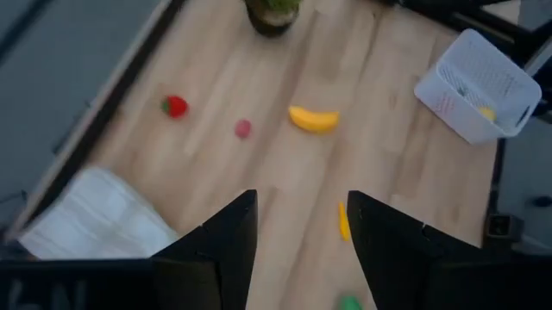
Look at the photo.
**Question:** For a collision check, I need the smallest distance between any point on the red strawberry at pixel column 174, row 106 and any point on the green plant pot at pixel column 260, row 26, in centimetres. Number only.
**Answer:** 19.9

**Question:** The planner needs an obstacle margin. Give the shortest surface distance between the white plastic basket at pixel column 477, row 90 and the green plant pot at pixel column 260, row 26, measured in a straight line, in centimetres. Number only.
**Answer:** 26.9

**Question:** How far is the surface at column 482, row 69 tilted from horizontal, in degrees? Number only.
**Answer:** 87

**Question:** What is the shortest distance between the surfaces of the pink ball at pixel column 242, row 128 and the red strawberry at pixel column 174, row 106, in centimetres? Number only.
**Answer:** 9.0

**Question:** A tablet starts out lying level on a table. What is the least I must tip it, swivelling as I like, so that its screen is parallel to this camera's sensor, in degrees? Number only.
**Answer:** 17

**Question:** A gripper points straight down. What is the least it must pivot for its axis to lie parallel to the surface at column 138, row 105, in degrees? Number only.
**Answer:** 90

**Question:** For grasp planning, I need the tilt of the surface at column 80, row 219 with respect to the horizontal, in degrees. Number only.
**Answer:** 13

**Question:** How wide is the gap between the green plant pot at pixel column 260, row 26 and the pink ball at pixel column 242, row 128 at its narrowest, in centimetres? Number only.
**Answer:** 18.0

